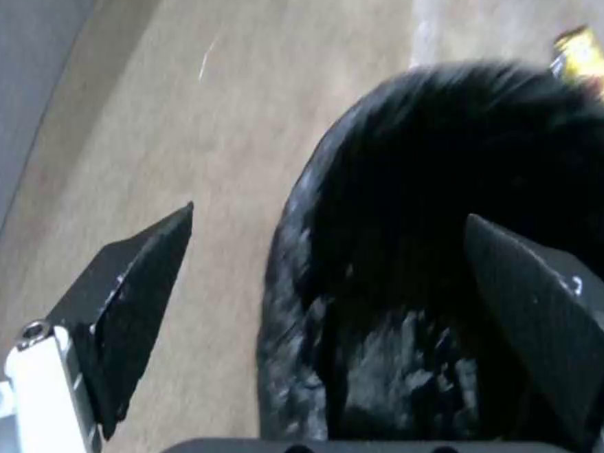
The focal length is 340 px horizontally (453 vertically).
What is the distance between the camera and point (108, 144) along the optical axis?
488 mm

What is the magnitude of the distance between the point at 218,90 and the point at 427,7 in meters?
0.407

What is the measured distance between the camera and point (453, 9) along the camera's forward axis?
24.64 inches

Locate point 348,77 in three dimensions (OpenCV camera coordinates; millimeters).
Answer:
(79, -187, 558)

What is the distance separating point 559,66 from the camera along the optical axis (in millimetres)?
581

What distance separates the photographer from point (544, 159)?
0.196 metres

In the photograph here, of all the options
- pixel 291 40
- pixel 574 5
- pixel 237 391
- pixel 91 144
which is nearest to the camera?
pixel 237 391

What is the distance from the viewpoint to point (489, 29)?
0.616 m

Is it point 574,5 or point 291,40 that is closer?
point 291,40

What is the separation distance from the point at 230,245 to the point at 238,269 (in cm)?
2.8

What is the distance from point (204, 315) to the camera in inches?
16.62

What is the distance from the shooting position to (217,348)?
41.1cm

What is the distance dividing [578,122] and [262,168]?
0.375m

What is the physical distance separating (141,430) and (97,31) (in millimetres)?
482

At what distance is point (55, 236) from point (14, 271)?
54 mm

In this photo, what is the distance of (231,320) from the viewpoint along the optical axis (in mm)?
422

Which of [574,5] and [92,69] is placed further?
[574,5]

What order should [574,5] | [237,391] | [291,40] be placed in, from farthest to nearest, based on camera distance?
1. [574,5]
2. [291,40]
3. [237,391]

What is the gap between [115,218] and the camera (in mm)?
454

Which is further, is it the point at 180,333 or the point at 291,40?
the point at 291,40

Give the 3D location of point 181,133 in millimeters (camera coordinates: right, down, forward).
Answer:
(-182, -105, 503)

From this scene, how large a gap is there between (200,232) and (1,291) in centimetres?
24.7

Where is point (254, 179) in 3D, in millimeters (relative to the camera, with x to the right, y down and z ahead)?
(-68, -51, 487)
